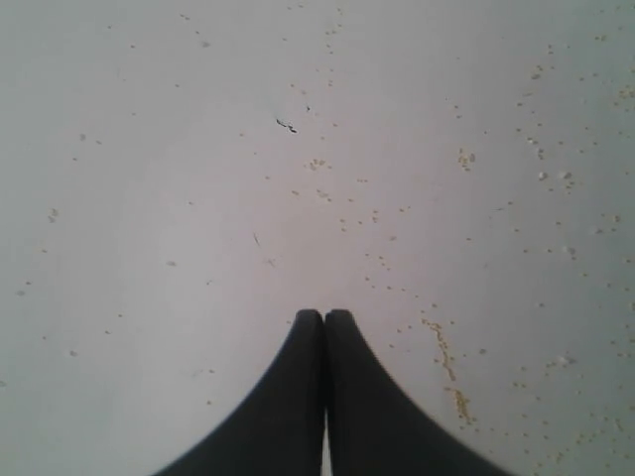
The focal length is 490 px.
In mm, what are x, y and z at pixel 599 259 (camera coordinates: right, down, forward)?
(151, 23, 262)

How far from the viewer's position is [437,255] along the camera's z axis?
26.8 centimetres

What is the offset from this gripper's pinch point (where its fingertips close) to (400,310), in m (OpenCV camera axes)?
(0.044, 0.019, 0.144)

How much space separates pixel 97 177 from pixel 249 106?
0.098 metres

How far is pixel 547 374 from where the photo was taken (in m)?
0.254

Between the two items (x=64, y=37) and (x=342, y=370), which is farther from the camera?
(x=64, y=37)

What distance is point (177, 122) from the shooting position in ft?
0.957

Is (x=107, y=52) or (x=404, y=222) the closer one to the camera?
(x=404, y=222)

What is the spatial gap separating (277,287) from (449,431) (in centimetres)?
11.6

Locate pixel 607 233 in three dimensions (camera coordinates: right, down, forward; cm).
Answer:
(15.6, 0.9, 26.4)

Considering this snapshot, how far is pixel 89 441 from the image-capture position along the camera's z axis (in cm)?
26.3

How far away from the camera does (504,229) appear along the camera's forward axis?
26.8 centimetres

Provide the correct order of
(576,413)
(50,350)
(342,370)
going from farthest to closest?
(50,350) > (576,413) > (342,370)

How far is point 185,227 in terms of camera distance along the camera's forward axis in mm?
280

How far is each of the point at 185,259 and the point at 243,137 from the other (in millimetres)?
78

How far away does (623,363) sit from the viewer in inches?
9.93

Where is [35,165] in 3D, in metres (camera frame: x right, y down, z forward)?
(-0.166, -0.030, 0.293)

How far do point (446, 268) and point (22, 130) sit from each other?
0.263m

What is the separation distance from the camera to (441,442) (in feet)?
0.216

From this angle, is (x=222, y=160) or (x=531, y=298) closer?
(x=531, y=298)

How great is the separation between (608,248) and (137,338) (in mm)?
259

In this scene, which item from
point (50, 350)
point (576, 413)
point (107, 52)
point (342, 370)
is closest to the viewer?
point (342, 370)

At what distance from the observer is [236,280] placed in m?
0.273

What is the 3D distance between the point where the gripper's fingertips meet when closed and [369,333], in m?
0.149

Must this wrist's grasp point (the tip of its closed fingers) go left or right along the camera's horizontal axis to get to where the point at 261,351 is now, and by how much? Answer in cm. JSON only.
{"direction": "left", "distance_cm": 3.1}

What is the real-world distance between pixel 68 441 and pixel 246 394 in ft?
0.322

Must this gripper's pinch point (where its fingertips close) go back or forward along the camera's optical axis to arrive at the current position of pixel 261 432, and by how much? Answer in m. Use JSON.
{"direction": "back", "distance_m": 0.051}
